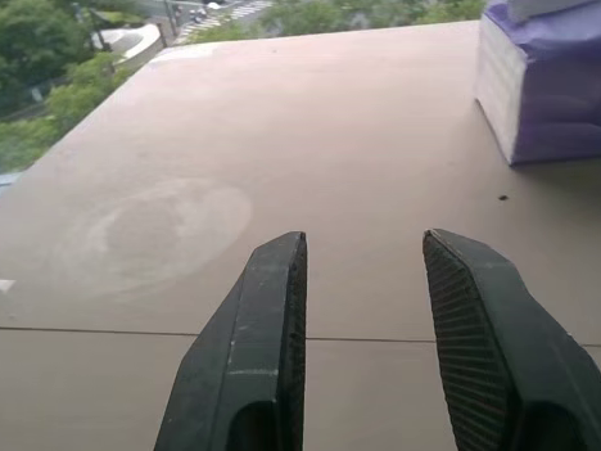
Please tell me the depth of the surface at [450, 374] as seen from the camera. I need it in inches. 3.0
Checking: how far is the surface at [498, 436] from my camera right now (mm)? 61
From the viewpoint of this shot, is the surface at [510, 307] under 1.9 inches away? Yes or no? No.
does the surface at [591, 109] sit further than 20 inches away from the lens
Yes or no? No.
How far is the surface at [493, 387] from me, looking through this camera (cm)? 6.3
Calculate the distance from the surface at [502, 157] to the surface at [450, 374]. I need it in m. 0.255
